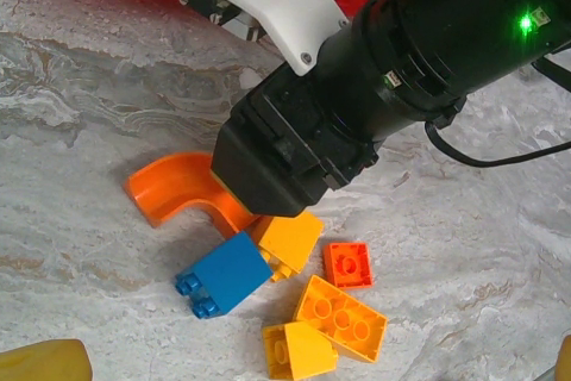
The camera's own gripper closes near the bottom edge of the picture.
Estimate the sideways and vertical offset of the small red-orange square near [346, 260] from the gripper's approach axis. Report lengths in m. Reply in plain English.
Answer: The in-plane displacement from the gripper axis to the small red-orange square near [346, 260] amounts to 0.02 m to the right and 0.11 m down.
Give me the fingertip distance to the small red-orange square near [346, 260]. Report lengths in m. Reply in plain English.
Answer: The distance separating the small red-orange square near [346, 260] from the fingertips is 0.24 m.
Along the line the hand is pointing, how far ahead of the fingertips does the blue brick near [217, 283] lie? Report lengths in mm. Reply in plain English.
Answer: In the pointing direction, the distance still to close between the jaws and the blue brick near [217, 283] is 136 mm.
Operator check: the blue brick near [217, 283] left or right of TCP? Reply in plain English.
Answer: The blue brick near [217, 283] is positioned to the gripper's left.
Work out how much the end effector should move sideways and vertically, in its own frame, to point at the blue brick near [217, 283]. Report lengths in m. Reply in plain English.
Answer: The sideways and vertical offset from the gripper's axis to the blue brick near [217, 283] is 0.06 m to the left and 0.08 m down.
